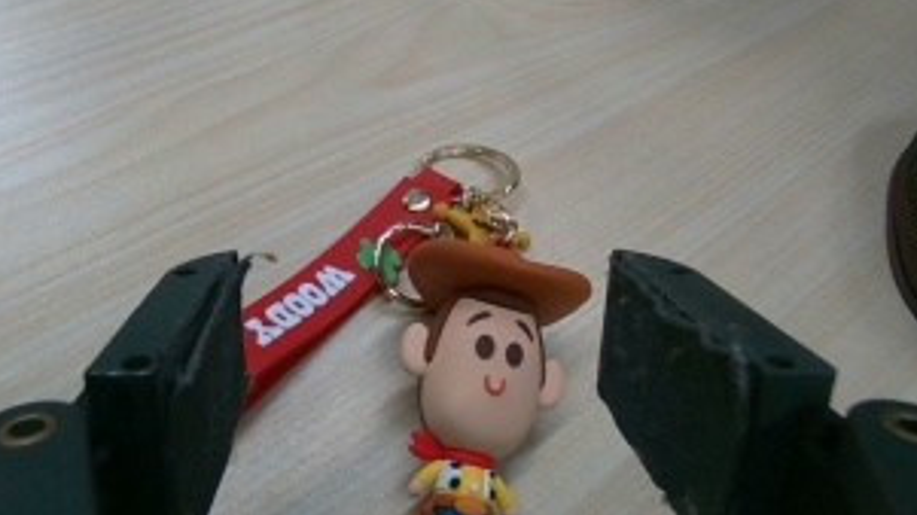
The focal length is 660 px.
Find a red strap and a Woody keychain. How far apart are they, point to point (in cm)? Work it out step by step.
Red strap: pixel (306, 306), depth ≈ 15.4 cm
Woody keychain: pixel (446, 214), depth ≈ 17.1 cm
Difference in the image plane ≈ 4.1 cm
Depth difference = 17.1 − 15.4 = 1.7 cm
Distance = √(difference in the image plane² + depth difference²) = √(4.1² + 1.7²) = 4.4 cm
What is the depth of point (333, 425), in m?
0.144
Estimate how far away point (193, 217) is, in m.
0.176
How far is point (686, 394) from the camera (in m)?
0.078
